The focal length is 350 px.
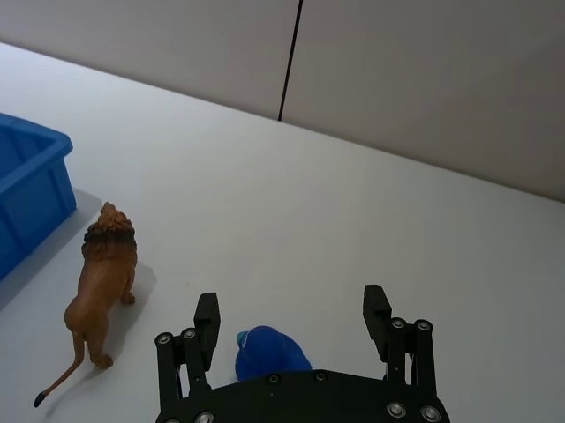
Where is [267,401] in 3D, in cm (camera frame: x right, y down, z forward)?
(-0.4, 5.8, 10.5)

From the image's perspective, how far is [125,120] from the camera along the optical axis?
42.9cm

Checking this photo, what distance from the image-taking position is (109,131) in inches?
16.03

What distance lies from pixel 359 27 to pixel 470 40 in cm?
11.9

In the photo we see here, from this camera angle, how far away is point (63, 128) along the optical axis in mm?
399

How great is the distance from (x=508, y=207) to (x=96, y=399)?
46.2cm

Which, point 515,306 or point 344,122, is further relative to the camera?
point 344,122

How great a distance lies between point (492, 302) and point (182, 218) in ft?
0.978

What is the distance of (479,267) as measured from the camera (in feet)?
1.136

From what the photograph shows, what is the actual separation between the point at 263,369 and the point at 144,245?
15.9 centimetres

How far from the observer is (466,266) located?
1.131ft

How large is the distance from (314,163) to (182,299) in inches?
9.22

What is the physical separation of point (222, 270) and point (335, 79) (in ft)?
0.931

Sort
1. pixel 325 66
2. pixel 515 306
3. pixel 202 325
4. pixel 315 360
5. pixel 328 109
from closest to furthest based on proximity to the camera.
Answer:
1. pixel 202 325
2. pixel 315 360
3. pixel 515 306
4. pixel 325 66
5. pixel 328 109

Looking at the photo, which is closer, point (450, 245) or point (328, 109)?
point (450, 245)

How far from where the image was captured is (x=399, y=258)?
33.9 cm

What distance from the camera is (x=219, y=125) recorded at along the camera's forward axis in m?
0.452

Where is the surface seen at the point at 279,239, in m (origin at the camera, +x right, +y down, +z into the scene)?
(-0.001, 0.026, 0.332)

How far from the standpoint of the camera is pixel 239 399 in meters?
0.106

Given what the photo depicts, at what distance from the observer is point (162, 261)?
29.3 centimetres

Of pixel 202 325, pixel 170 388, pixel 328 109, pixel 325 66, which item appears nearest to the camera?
pixel 170 388

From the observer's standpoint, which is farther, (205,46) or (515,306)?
(205,46)

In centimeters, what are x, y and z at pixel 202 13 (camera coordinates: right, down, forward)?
(-9.7, -24.7, 42.8)
